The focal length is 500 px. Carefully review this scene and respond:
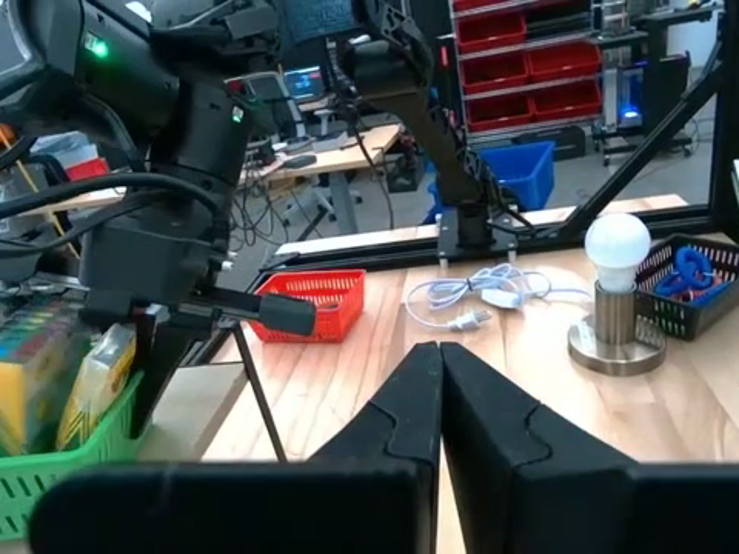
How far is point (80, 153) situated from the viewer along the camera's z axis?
2646 millimetres

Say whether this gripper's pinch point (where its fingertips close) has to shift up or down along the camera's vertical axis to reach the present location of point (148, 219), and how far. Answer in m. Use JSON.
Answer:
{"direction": "up", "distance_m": 0.050}

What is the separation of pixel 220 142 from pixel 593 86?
4.490m

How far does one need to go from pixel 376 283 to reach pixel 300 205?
10.487 ft

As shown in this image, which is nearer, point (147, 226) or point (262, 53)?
point (147, 226)

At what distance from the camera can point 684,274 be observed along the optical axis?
53.3cm

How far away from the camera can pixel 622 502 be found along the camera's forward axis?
0.115ft

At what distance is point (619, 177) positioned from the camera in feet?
2.313

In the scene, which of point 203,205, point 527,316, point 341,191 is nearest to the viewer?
point 203,205

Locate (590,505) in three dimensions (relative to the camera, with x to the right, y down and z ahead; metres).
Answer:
(0.018, 0.019, 0.040)

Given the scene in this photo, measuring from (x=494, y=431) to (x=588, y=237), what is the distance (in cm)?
46.2

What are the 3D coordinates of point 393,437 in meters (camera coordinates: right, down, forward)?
(0.003, 0.021, 0.064)

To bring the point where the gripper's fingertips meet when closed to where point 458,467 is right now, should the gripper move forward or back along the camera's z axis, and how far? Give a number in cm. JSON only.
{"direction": "back", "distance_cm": 2.4}

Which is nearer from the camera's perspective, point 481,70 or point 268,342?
point 268,342

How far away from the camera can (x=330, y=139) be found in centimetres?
246.4

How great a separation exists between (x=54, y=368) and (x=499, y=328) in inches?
18.65

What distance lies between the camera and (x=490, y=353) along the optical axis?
0.569 meters

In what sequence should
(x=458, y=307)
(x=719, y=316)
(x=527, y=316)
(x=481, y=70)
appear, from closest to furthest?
(x=719, y=316)
(x=527, y=316)
(x=458, y=307)
(x=481, y=70)

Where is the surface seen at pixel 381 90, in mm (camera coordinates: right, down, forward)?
(13, -197, 527)

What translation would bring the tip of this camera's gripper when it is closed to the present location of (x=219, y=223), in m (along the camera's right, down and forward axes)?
(-0.100, -0.050, 0.175)

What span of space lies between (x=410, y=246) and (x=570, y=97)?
3955 mm

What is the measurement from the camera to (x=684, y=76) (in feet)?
11.333

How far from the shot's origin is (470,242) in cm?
78.8

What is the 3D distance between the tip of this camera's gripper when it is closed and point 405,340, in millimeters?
528

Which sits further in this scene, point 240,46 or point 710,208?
point 710,208

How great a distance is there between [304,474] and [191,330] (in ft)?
0.892

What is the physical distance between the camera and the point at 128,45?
25.0 cm
